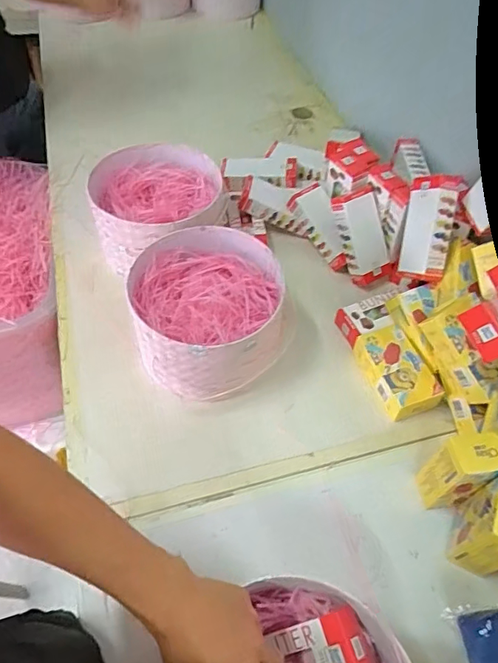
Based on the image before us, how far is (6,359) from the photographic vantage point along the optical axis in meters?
0.96

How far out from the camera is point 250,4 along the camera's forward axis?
5.456 ft

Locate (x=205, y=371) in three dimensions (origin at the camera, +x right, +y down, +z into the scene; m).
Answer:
(-0.059, 0.055, 0.663)

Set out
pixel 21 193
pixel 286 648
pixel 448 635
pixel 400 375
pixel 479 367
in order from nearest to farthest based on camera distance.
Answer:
pixel 286 648
pixel 448 635
pixel 479 367
pixel 400 375
pixel 21 193

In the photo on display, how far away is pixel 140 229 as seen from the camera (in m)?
0.76

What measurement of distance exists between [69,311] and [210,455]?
0.37 metres

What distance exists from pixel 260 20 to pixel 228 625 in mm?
1796

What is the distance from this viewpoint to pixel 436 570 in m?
0.60

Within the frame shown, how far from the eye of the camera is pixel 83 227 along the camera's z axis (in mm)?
915

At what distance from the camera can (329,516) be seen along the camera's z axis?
0.63 meters

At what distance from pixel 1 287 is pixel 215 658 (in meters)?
0.82

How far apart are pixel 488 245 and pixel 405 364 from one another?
207 mm

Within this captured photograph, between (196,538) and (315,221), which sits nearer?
(196,538)

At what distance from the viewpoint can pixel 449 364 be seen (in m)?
0.66

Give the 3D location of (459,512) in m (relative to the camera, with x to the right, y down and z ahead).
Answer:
(0.275, 0.235, 0.631)

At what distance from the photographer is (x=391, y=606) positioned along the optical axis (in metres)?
0.57

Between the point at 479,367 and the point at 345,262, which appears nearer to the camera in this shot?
the point at 479,367

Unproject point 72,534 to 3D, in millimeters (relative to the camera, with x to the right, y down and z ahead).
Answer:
(-128, 147, 352)

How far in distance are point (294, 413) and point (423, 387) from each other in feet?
0.63

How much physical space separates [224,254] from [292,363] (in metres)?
0.21

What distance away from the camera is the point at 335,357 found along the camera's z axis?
0.78 meters

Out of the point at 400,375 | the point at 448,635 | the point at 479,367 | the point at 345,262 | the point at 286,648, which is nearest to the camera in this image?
the point at 286,648

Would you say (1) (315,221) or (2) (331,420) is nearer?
(2) (331,420)
